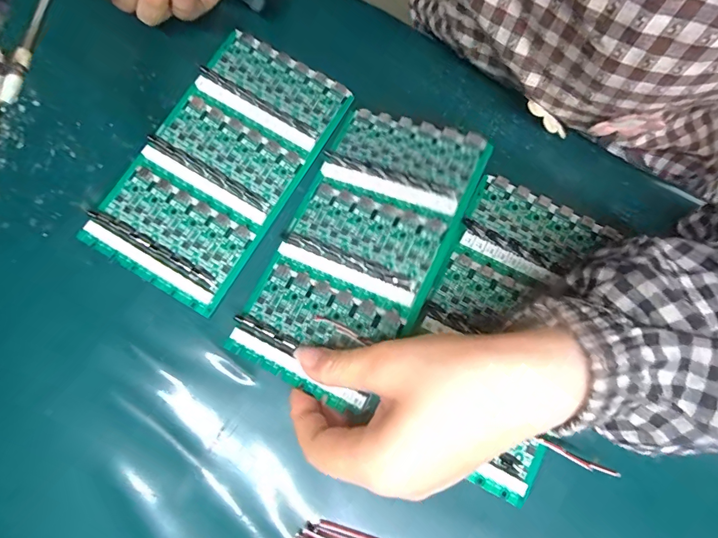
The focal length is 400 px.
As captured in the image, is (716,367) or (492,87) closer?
(716,367)

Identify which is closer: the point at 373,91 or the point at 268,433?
the point at 268,433

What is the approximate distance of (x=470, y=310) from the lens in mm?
263

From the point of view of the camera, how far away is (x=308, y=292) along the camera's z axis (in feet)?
0.837

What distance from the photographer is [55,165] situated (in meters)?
0.278

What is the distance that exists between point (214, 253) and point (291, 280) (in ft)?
0.186

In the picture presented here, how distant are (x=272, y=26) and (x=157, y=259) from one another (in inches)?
7.58

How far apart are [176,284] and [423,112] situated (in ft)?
0.690

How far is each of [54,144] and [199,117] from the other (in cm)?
10.2

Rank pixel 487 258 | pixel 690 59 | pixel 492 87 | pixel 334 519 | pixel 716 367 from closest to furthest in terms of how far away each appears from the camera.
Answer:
pixel 716 367, pixel 690 59, pixel 334 519, pixel 487 258, pixel 492 87

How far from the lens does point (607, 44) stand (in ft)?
0.638

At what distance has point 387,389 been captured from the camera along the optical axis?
17.9 centimetres

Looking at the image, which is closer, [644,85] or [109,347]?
[644,85]

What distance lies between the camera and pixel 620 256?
0.206 metres

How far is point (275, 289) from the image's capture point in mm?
261

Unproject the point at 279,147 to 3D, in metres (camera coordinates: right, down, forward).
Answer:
(-0.057, -0.086, 0.283)

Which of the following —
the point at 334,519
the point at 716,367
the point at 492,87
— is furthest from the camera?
the point at 492,87

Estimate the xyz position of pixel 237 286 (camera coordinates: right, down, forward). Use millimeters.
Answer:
(-81, 12, 265)

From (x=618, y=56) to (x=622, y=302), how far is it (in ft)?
0.395

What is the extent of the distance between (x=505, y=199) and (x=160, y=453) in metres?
0.278

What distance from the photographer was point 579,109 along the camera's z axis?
24.5 centimetres

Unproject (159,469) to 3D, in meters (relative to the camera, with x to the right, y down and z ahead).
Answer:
(-0.121, 0.122, 0.241)

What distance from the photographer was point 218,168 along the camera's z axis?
0.278 m
